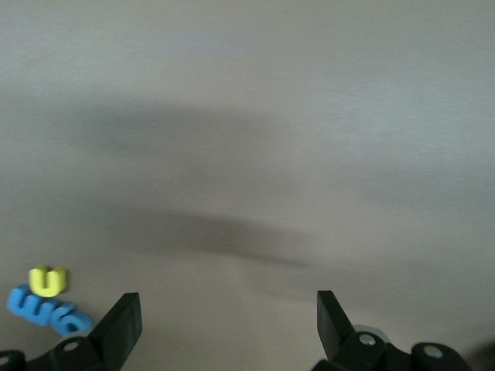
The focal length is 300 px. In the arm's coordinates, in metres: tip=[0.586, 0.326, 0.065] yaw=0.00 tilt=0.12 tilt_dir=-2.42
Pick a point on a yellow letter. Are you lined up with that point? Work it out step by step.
Yellow letter: at (47, 284)
Going straight down, the gripper lands at: (242, 246)
Error right in the image ≈ -0.164 m
Error up in the image ≈ -0.035 m
Image right, in the arm's axes = (cos(yaw), sin(yaw)) = (cos(0.00), sin(0.00)) = (1.000, 0.000)
Image up, in the arm's axes = (-sin(yaw), cos(yaw)) = (0.000, 1.000)
Move = error right × image right + error up × image up = -0.164 × (1.000, 0.000) + (-0.035) × (0.000, 1.000) = (-0.164, -0.035) m
Goal = tip + move = (0.586, 0.326) + (-0.164, -0.035) = (0.422, 0.291) m
Distance to move = √((-0.164)² + (-0.035)²) = 0.168 m
Lined up (within 0.02 m)? 0.168 ≥ 0.02, so no
